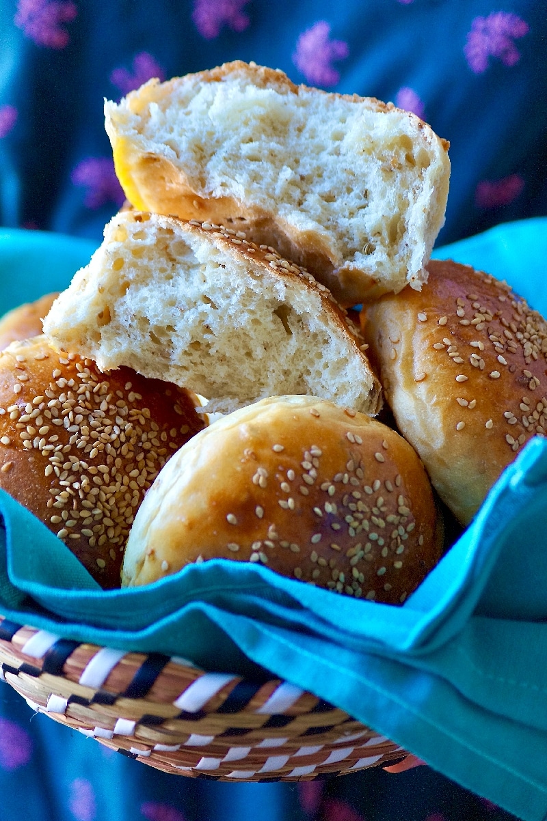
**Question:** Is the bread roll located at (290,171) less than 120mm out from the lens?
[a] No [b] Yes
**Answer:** a

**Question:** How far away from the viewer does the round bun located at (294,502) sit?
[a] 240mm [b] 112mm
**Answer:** a

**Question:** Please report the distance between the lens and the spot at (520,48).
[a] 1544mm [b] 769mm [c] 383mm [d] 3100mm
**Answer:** c

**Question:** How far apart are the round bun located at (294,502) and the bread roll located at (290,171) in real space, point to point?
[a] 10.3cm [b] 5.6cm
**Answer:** a

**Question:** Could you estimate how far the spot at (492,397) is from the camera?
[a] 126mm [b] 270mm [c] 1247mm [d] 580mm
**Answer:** b

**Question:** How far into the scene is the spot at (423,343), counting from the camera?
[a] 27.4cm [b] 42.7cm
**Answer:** a

